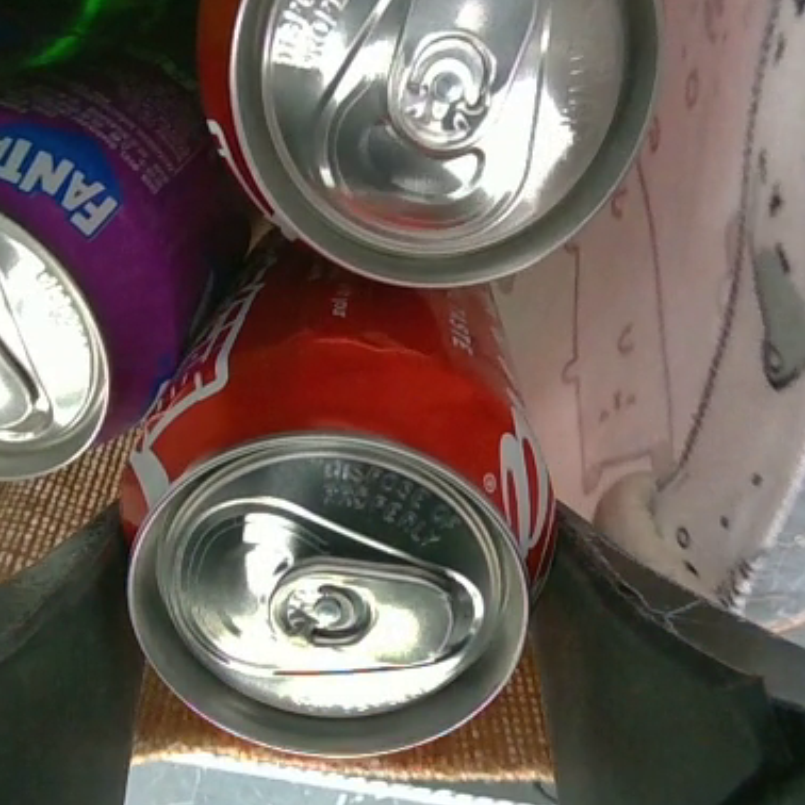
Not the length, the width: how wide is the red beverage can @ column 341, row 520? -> 2.4in
